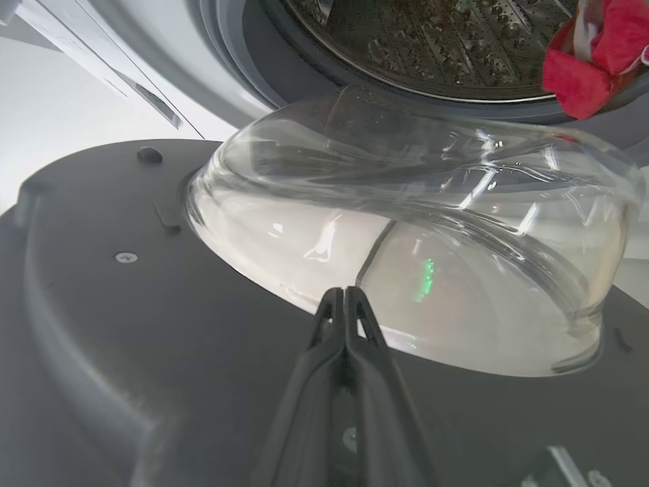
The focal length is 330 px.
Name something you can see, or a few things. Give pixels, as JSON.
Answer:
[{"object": "steel drum", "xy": [428, 47]}, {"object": "clothes", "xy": [599, 61]}]

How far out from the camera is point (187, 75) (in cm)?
28.9

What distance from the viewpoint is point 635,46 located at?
0.746ft

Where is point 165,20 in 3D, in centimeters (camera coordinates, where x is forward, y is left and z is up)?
(21.9, 9.9, 14.0)

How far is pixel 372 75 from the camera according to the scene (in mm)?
330

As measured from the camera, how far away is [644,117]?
247 millimetres

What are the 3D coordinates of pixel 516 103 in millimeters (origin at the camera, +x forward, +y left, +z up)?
(343, -198, 144)

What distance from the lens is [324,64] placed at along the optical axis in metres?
0.32

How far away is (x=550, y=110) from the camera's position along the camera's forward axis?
0.29m

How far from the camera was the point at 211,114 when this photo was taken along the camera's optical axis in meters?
0.36

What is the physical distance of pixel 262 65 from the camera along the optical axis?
0.875 feet
